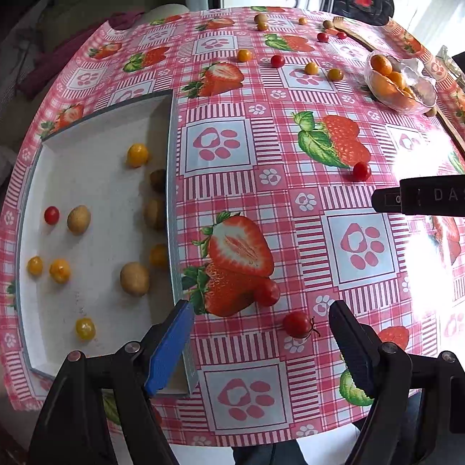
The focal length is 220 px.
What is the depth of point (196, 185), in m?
0.195
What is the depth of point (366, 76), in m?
0.226
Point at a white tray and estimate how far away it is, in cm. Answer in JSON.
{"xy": [79, 167], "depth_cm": 18.9}
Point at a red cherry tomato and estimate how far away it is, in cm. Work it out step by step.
Position in the image: (268, 293)
Endpoints: (257, 303), (277, 284)
Apparent size = sqrt((277 - 257)^2 + (303 - 284)^2) = 28 px
Real size: about 2.1 cm
Depth = focal length * real size / apparent size = 220 * 2.1 / 28 = 16.5 cm
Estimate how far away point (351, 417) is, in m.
0.150
